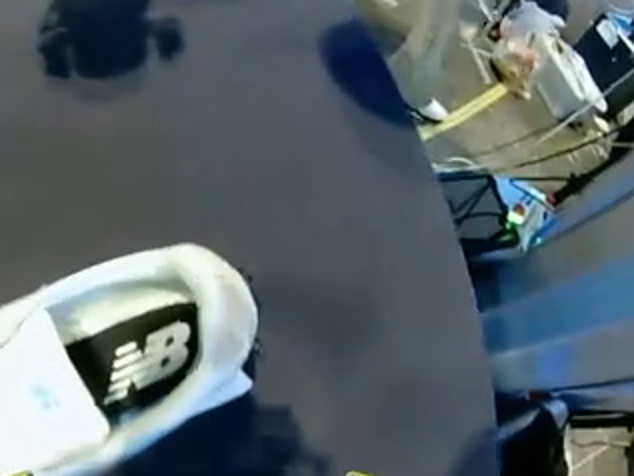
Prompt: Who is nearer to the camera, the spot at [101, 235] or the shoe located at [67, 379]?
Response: shoe located at [67, 379]

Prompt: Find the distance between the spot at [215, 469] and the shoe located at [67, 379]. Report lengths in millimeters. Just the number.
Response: 137

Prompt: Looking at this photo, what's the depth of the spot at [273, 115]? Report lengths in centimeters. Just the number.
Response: 35.5

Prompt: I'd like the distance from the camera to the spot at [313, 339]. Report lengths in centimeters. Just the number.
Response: 28.9

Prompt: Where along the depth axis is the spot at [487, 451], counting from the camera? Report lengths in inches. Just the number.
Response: 11.8

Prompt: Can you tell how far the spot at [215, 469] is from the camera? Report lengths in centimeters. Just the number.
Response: 23.6

